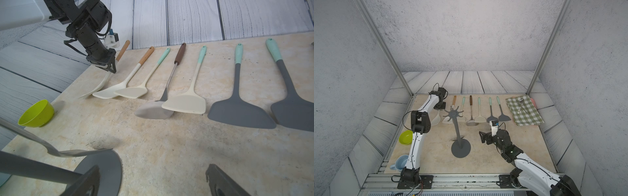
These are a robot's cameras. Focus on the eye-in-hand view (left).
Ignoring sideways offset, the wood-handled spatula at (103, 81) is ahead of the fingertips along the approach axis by 15.2 in.
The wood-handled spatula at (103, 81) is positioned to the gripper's left.
